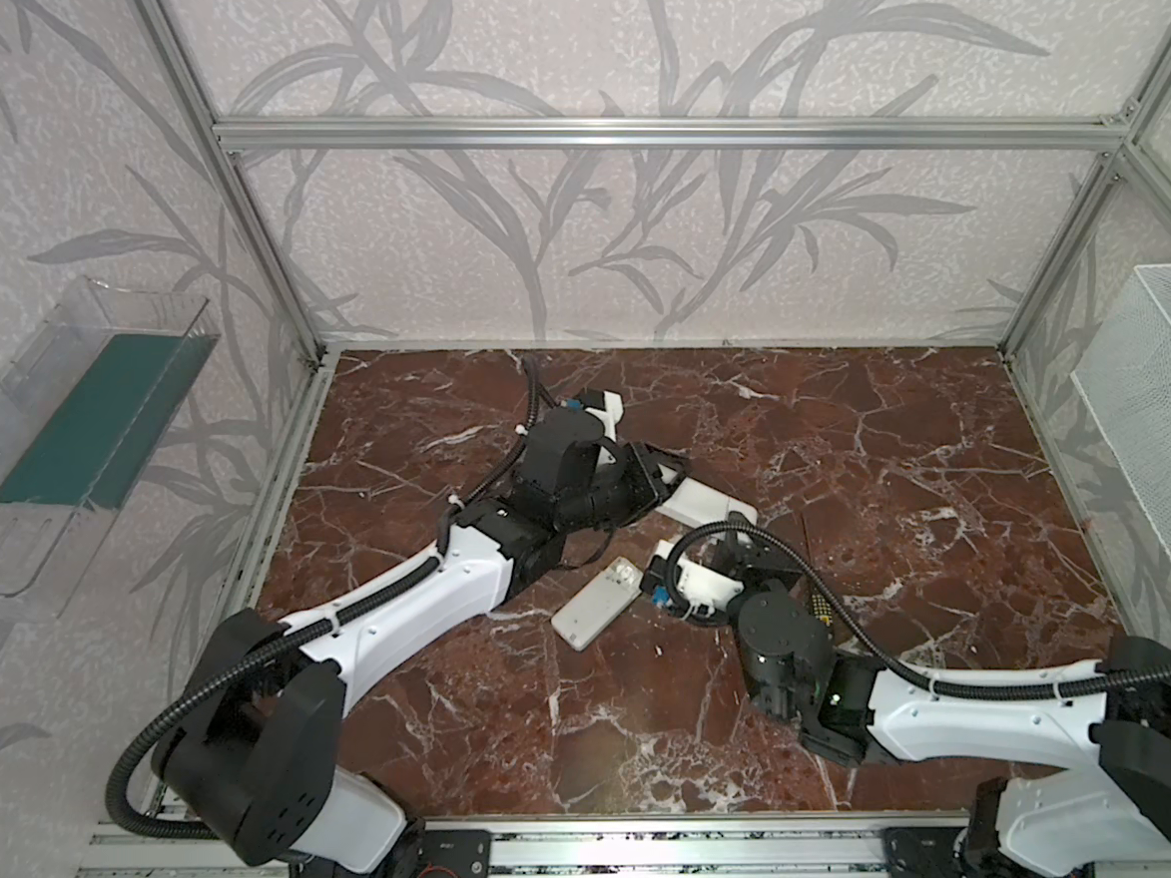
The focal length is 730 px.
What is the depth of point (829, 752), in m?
0.617
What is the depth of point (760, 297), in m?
1.224
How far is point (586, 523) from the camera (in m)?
0.709
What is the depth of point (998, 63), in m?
0.931
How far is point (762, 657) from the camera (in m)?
0.593
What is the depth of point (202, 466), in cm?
99.1
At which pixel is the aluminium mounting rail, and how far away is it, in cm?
(116, 877), 76.7 cm
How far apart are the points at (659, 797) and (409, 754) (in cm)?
28.7
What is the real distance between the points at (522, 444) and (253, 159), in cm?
67.6
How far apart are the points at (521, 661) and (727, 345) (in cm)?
63.9
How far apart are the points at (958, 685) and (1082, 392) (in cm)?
53.9
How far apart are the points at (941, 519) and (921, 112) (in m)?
0.557
